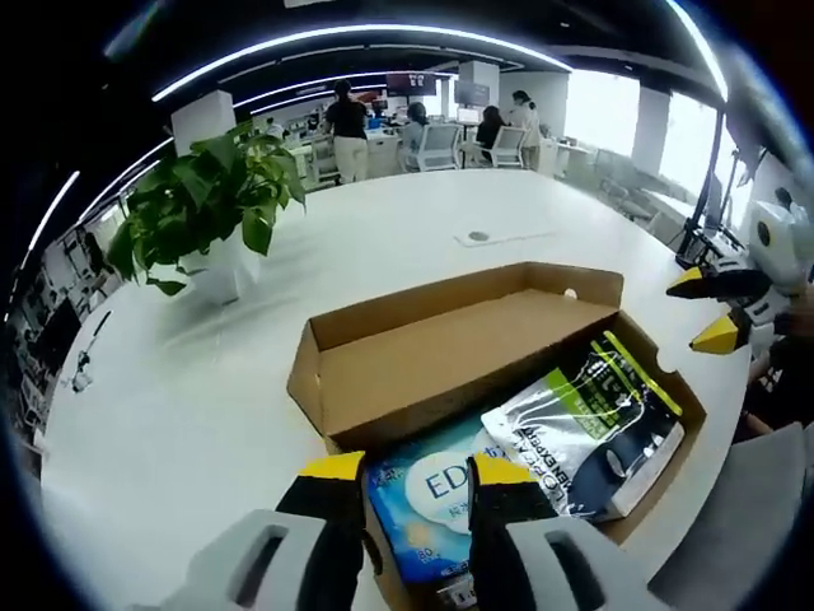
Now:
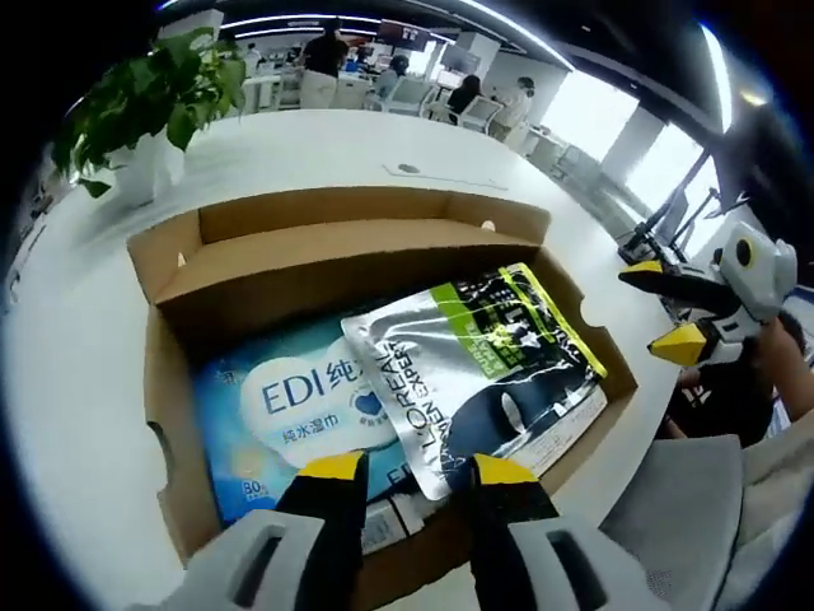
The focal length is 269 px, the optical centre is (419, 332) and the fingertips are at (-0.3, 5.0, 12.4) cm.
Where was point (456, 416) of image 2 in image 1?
[577, 474]
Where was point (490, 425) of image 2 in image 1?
[600, 476]
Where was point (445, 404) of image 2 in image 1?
[568, 467]
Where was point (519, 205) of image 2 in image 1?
[595, 272]
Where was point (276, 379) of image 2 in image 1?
[436, 471]
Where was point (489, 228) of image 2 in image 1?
[571, 296]
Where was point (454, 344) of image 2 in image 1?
[569, 420]
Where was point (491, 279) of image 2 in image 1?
[588, 357]
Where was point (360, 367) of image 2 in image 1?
[502, 450]
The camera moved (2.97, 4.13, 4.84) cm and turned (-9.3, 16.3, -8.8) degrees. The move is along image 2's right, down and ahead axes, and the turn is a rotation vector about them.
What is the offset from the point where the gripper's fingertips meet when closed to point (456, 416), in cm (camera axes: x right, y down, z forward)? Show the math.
Match in image 1: (577, 474)
Lens distortion: too large to triangulate
Depth ≈ 13.7 cm
Right of the camera = (x − centre x) × depth ÷ focal length = (456 − 419) × 13.7 ÷ 269 = 1.9 cm
Down from the camera = (y − centre y) × depth ÷ focal length = (416 − 332) × 13.7 ÷ 269 = 4.3 cm
Offset = (right, down, depth) − fingertips = (1.9, 4.3, 13.7) − (-0.3, 5.0, 12.4) = (2.2, -0.7, 1.3) cm
Would the fingertips close on that exact spot? maybe
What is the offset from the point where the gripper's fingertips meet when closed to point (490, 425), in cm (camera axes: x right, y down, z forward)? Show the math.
Match in image 1: (600, 476)
Lens distortion: too large to triangulate
Depth ≈ 13.5 cm
Right of the camera ≈ 3.8 cm
Down from the camera ≈ 5.0 cm
Offset = (right, down, depth) − fingertips = (3.8, 5.0, 13.5) − (-0.3, 5.0, 12.4) = (4.1, 0.0, 1.1) cm
Would the fingertips close on that exact spot? maybe
